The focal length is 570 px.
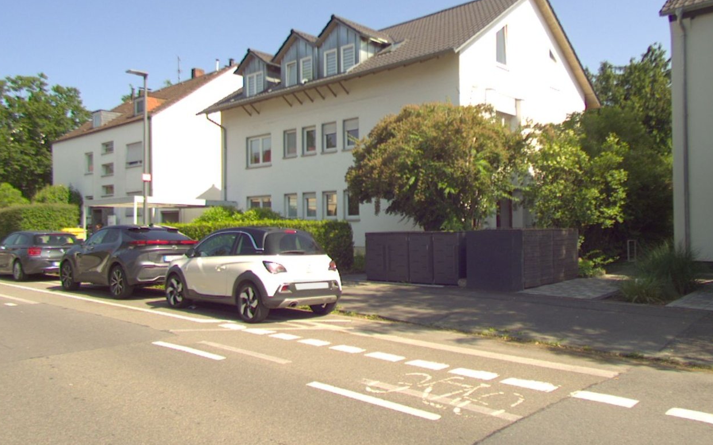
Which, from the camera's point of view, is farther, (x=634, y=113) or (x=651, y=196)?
(x=634, y=113)

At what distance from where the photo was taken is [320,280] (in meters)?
9.28

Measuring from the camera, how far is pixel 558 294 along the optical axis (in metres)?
9.59

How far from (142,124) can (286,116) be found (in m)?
13.2

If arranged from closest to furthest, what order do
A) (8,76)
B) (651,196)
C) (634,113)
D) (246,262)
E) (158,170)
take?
(246,262) < (651,196) < (634,113) < (158,170) < (8,76)

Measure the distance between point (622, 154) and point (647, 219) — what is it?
3.35m

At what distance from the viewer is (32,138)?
5409cm

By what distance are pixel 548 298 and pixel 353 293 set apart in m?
3.45

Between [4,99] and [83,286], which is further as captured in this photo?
[4,99]

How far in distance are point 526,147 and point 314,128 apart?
41.7 feet

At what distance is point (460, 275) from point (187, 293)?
215 inches

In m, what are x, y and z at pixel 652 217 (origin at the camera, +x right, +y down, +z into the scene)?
(9.08, -0.14, 17.18)

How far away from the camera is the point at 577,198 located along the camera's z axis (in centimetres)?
1343

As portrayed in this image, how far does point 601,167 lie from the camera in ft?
47.0

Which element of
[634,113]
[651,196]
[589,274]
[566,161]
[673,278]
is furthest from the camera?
[634,113]

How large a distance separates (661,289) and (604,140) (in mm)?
8274

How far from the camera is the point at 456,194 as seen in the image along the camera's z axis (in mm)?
13453

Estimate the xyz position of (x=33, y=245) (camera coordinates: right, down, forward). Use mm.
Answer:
(-8964, 613, 16332)

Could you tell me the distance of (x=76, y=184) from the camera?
134 feet

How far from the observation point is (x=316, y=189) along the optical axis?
939 inches

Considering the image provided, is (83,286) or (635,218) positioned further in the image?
(635,218)

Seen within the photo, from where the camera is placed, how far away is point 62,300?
411 inches

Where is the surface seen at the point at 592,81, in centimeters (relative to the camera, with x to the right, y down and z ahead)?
(1109, -643, 2633)
